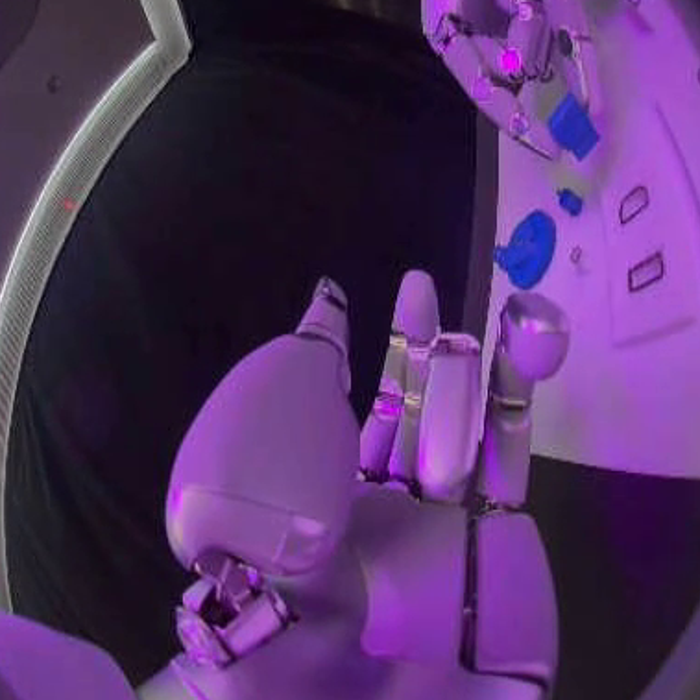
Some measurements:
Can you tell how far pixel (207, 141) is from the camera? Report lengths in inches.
About 29.6 in

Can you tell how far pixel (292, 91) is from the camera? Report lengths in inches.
About 31.1 in

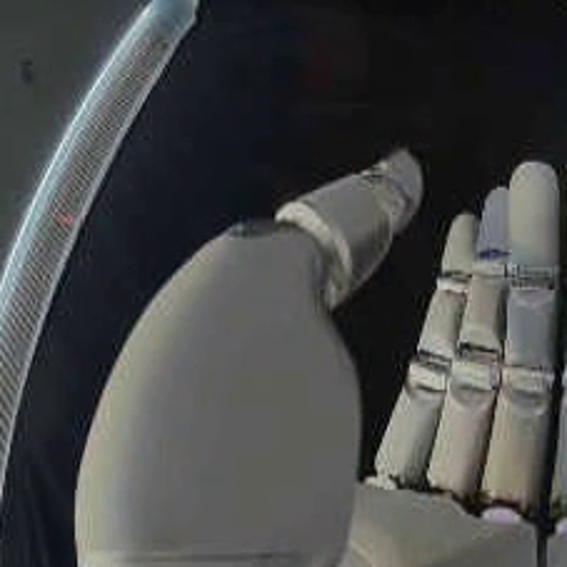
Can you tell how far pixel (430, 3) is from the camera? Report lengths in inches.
About 30.1 in

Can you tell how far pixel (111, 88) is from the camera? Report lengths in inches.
About 51.4 in

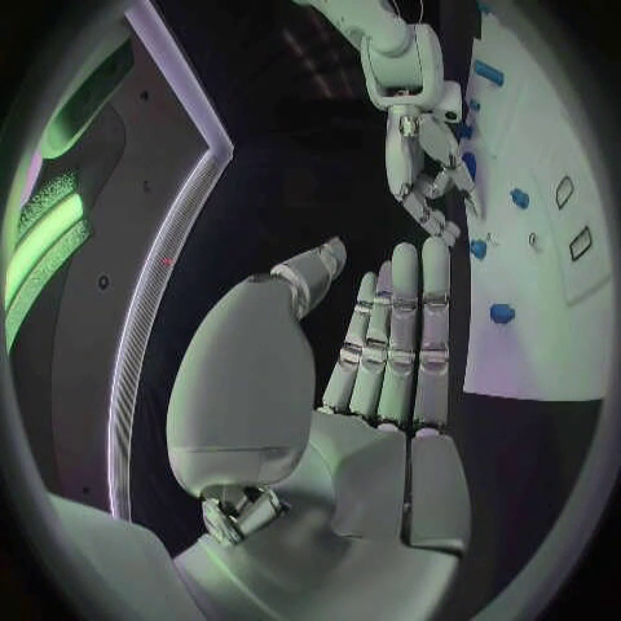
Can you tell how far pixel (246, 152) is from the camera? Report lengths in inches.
About 49.0 in

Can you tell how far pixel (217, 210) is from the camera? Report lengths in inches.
About 43.7 in

